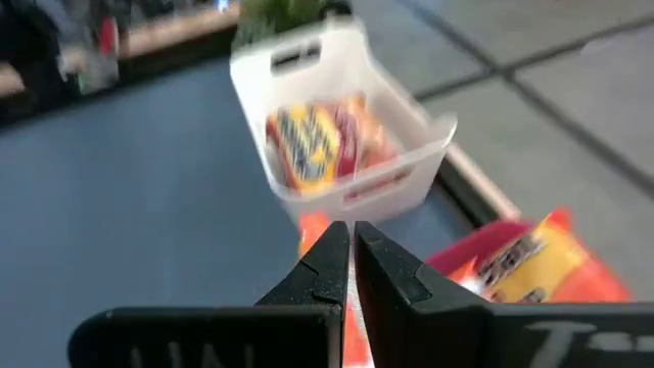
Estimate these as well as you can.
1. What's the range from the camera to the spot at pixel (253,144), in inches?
roughly 14.5 inches
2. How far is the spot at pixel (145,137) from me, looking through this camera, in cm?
roughly 39.6 centimeters
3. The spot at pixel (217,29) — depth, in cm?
roughly 49.3 centimeters
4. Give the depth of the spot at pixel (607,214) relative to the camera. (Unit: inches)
roughly 36.2 inches
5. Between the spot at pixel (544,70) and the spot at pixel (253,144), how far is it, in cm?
roughly 146.8 centimeters
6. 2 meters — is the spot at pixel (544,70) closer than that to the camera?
yes
